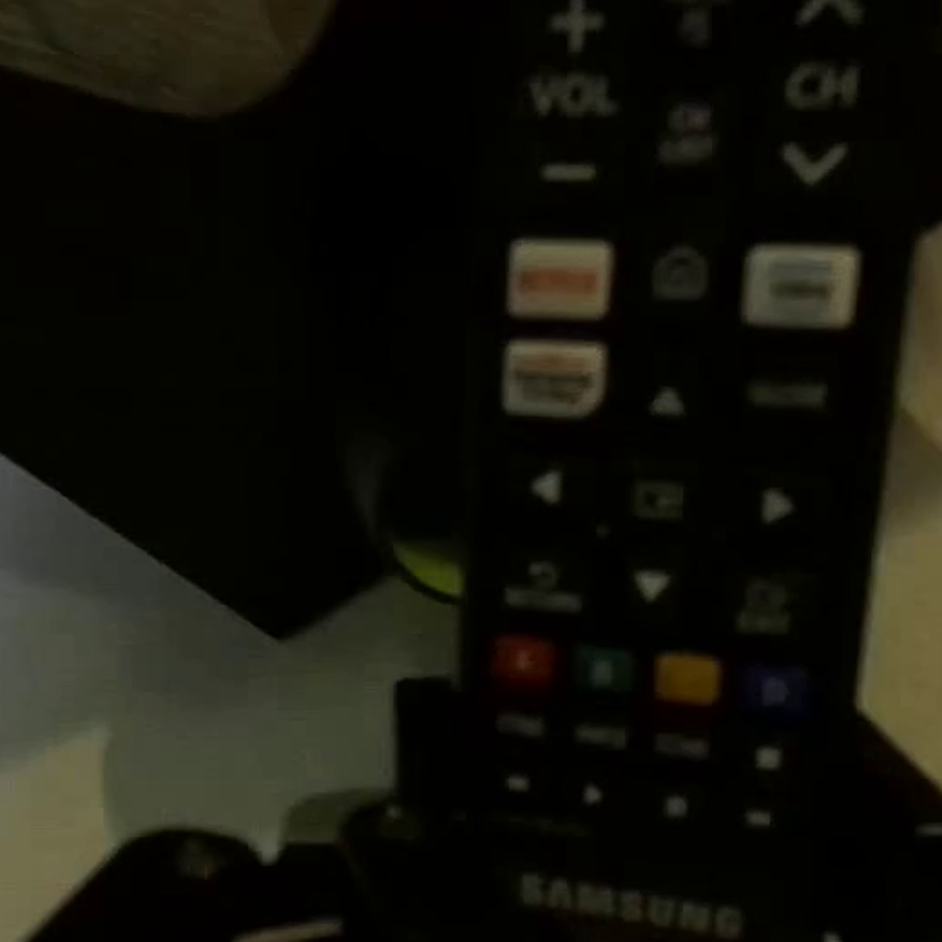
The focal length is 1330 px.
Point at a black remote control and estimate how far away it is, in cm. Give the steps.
Position in the image: (698, 232)
Opposite edges: (474, 449), (879, 492)
Span in pixels = √((879 - 474)² + (492 - 449)²) = 407 px
Physical span ≈ 4.2 cm
Distance = focal length × physical span / span in pixels = 1330 × 4.2 / 407 = 13.7 cm
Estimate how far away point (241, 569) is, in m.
0.503
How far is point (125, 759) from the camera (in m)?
0.585
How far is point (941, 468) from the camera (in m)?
0.379
